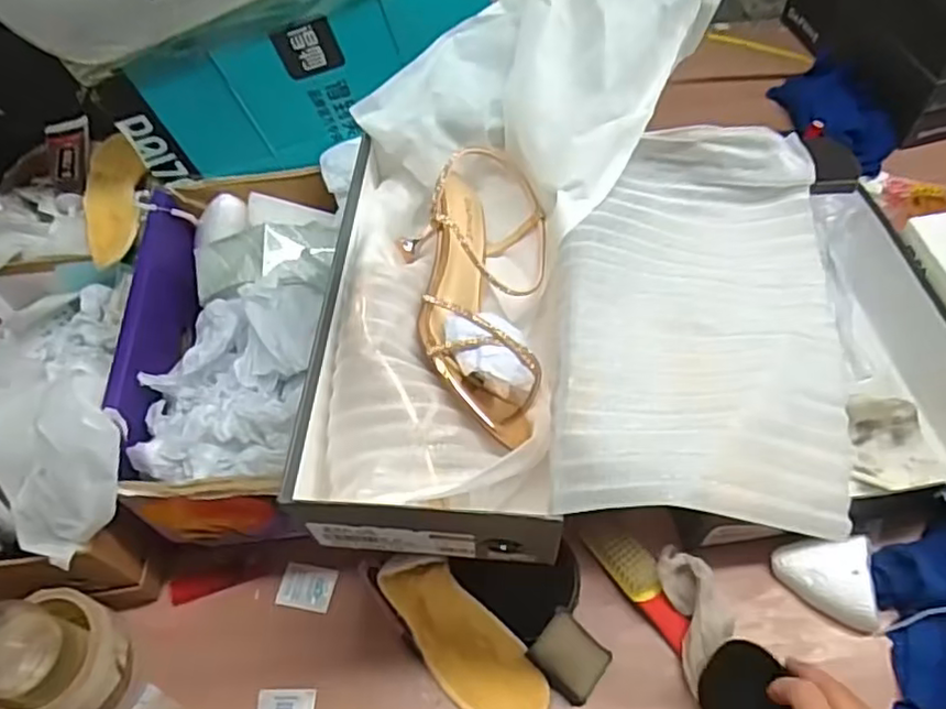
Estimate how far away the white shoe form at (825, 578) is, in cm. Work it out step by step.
Endpoints: (773, 574), (871, 574)
Physical size ≈ 7.7 cm
Size in pixels = 871 − 773 = 98 px
Focal length ≈ 700 px
Distance from the camera = focal length × physical size / size in pixels = 700 × 7.7 / 98 = 55.0 cm
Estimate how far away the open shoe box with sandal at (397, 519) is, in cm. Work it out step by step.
Endpoints: (356, 156), (557, 558)
Physical size ≈ 30.6 cm
Size in pixels = √((557 − 356)² + (558 − 156)²) = 449 px
Distance from the camera = focal length × physical size / size in pixels = 700 × 30.6 / 449 = 47.7 cm
